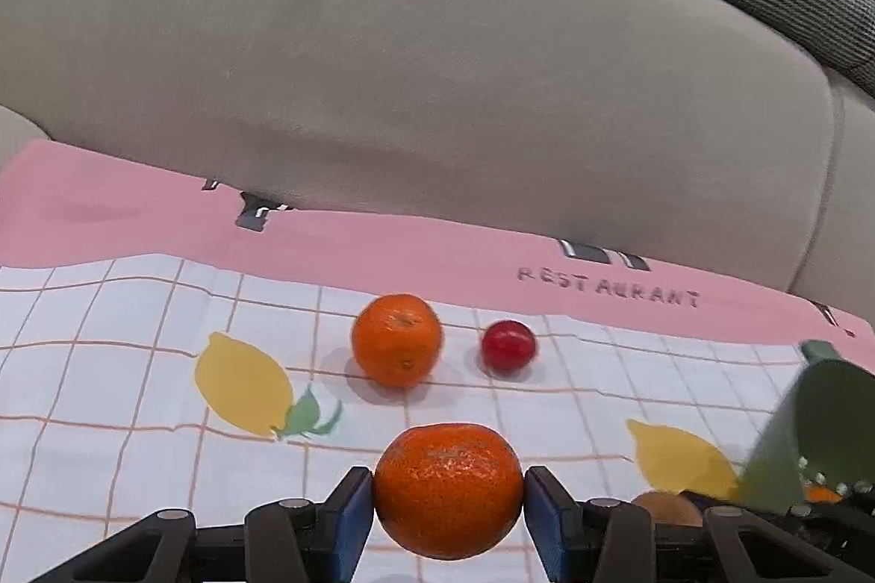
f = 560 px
[request] Please tell me the depth of the checked cloth as seen from the camera. Give it in centimetres. Return JSON.
[reply] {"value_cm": 22.2}
[request] check: width of the small red round fruit < 5 centimeters? Return JSON.
[reply] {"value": true}
[request] what's the real distance the small red round fruit at (508,347) to the checked cloth at (78,416)
Give it in centimetres. Return JSON.
[reply] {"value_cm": 23.0}
[request] What is the depth value of the dark green bowl? Give it in centimetres. Return JSON.
[reply] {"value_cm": 30.1}
[request] Work out how far the small red round fruit is from the camera's viewpoint. Give it in centimetres. Return JSON.
[reply] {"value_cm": 30.8}
